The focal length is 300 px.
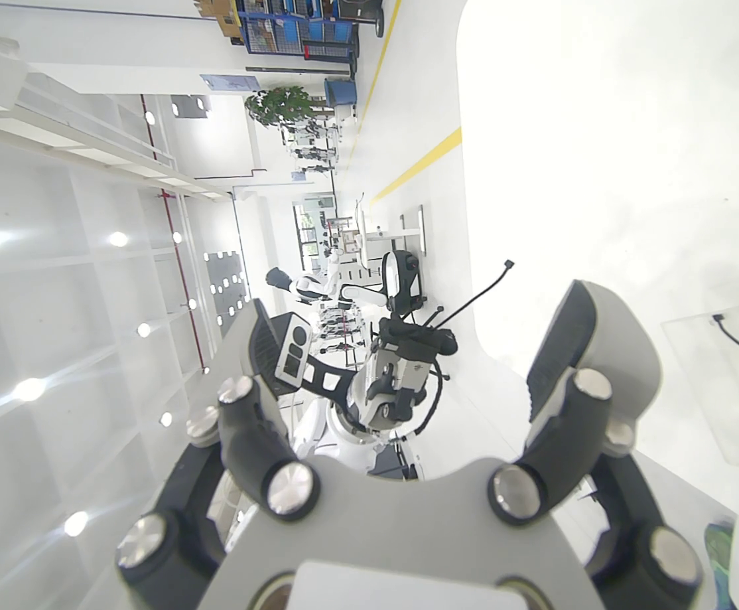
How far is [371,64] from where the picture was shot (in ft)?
11.808

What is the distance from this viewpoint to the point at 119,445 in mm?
4721

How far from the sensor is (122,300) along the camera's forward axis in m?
5.104

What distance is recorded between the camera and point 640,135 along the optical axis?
0.205 meters

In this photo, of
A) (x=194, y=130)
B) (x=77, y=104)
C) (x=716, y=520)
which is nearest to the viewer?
(x=716, y=520)

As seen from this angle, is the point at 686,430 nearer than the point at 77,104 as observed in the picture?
Yes

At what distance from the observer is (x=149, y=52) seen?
163.89 inches

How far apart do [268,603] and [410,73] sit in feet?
10.406

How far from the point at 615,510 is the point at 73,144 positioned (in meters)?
6.173

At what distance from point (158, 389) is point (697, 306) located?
6.629 m

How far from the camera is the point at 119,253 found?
511.0cm

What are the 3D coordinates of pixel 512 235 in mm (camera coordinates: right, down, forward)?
(210, -102, 399)

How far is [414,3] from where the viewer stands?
6.942 feet

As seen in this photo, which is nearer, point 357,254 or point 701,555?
point 701,555

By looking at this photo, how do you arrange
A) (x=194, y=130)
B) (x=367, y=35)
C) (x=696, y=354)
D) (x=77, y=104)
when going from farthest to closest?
(x=194, y=130)
(x=77, y=104)
(x=367, y=35)
(x=696, y=354)

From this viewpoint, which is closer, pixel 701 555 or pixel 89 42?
pixel 701 555

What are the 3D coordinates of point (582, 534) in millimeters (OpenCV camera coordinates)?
(941, 999, 1279)

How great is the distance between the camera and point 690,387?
0.682ft

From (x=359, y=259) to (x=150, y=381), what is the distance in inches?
172.94

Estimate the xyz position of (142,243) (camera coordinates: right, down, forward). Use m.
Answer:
(-3.856, -1.109, 5.601)

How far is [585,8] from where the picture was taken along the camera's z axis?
0.228 metres

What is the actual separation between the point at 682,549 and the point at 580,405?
0.028 m

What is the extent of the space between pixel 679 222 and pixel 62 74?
21.885 ft
